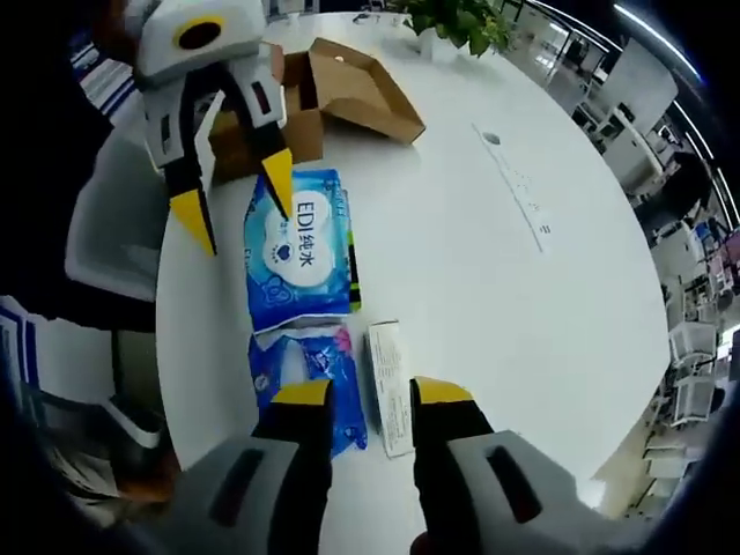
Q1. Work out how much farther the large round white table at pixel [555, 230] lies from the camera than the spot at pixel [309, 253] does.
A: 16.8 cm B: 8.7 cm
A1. B

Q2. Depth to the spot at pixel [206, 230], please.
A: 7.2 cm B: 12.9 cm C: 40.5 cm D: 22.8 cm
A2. B

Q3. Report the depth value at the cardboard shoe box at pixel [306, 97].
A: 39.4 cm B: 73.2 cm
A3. A

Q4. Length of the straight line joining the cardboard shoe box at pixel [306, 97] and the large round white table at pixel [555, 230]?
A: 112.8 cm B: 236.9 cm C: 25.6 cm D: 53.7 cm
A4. D

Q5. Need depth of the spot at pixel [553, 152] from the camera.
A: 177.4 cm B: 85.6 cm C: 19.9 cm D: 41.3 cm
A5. D

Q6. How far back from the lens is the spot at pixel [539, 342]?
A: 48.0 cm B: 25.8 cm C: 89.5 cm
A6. B

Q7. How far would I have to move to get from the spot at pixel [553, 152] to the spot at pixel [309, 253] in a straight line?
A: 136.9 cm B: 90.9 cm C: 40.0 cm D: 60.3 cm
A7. D

